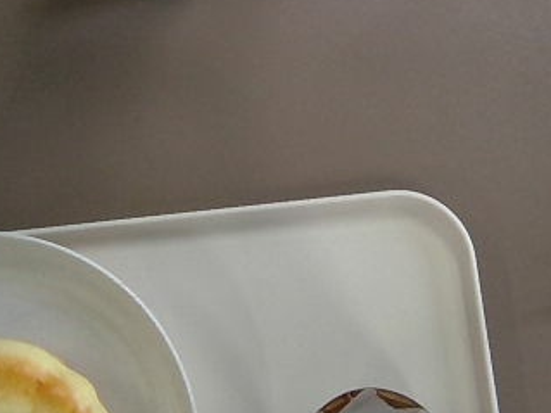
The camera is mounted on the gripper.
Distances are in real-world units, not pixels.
Measure how far point (272, 379) and point (451, 273) are from each other.
Measured point to point, point (272, 379) and point (451, 273) are 0.095 meters apart.
How far away from the viewer does point (548, 44) sit?
The z-distance from the camera to point (548, 44) is 0.383 meters.
How distant is point (406, 52) from point (548, 44)?
Measured point to point, point (548, 44) and point (406, 52) are 0.069 meters apart.
